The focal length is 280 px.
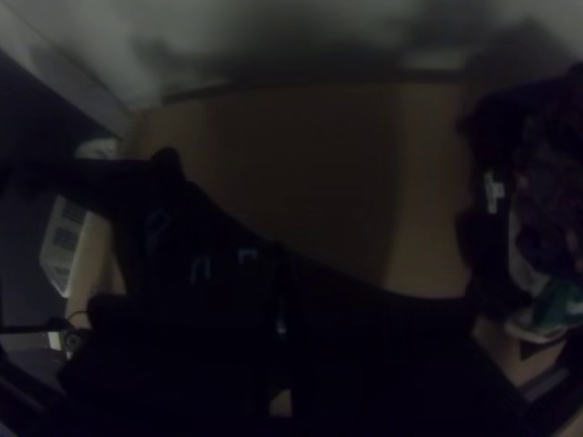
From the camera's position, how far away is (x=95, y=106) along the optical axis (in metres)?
1.130

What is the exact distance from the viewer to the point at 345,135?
1.410 ft

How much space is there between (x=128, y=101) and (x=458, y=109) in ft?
4.020

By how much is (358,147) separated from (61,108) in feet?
5.764

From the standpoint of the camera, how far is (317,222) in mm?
405

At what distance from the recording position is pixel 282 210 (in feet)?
1.430

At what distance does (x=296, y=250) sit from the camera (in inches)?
15.88

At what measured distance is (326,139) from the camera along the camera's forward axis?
0.442 m

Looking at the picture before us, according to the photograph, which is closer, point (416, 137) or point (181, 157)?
point (416, 137)

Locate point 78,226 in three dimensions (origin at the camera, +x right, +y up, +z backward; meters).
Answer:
(-0.929, -0.068, -0.957)

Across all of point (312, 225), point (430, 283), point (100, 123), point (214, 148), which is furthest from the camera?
point (100, 123)

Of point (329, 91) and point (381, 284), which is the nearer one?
point (381, 284)

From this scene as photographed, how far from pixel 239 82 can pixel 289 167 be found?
43.9 centimetres

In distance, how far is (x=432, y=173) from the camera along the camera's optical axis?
0.354 meters

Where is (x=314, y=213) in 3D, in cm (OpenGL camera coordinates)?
(3.4, 0.8, -41.1)

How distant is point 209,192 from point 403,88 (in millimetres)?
402

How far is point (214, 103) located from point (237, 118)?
10.3 centimetres

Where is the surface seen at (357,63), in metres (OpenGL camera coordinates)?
(0.152, 0.345, -0.544)

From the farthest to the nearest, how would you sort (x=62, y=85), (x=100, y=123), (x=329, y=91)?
(x=100, y=123) → (x=62, y=85) → (x=329, y=91)

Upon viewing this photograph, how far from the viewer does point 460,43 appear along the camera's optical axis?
1.276 ft

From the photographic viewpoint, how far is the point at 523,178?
0.190 metres

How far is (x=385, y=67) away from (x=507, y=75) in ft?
0.958
